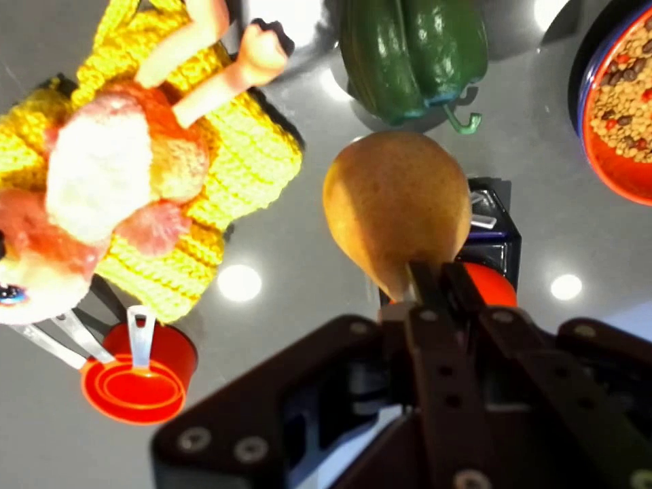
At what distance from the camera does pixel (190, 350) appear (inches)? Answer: about 18.8 inches
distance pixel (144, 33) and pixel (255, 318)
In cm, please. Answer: about 25.3 centimeters
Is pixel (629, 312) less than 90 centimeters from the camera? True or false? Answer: true
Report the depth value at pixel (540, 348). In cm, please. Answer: about 10.8 centimeters
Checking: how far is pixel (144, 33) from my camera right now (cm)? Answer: about 30.8 centimeters
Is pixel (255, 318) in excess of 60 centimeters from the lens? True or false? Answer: false
